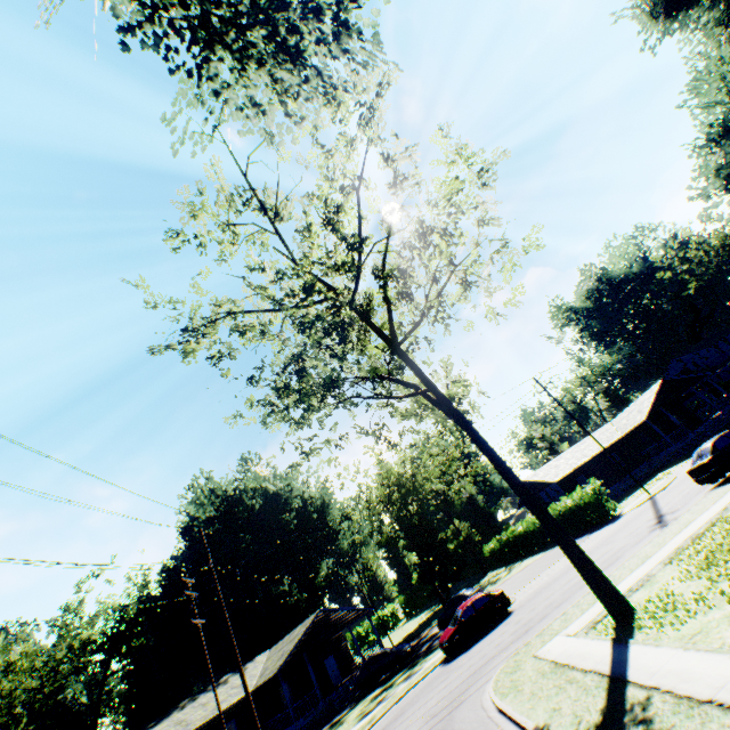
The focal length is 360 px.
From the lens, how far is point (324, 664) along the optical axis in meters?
34.7

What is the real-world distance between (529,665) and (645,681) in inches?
224

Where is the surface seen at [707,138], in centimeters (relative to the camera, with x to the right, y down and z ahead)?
(1951, -1289, 2078)

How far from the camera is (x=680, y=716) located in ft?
19.7

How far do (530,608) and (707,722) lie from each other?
1578cm

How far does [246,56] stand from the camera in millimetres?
12500

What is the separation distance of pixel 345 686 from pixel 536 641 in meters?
23.7

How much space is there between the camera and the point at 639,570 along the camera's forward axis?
13602 mm

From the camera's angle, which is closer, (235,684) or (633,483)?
(235,684)

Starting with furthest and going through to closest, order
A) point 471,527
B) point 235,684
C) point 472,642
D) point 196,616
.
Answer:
point 471,527 → point 235,684 → point 196,616 → point 472,642

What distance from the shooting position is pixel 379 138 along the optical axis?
41.2ft

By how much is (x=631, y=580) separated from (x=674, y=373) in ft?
237

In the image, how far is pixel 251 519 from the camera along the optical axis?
55906 millimetres

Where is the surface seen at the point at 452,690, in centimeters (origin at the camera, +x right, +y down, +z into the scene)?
(359, 1341, 1503)

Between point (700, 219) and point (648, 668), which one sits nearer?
point (648, 668)

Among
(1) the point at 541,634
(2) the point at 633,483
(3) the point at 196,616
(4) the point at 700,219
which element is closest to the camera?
(1) the point at 541,634

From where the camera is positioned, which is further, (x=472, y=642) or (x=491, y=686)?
(x=472, y=642)

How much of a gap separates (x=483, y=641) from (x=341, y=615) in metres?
18.9

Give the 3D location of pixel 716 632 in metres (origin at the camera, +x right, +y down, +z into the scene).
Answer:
(7.34, 5.58, 7.61)

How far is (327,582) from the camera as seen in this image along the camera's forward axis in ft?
169

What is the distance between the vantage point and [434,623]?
40.3 metres

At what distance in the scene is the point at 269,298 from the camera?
46.2 ft

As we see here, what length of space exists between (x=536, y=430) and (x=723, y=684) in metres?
77.5
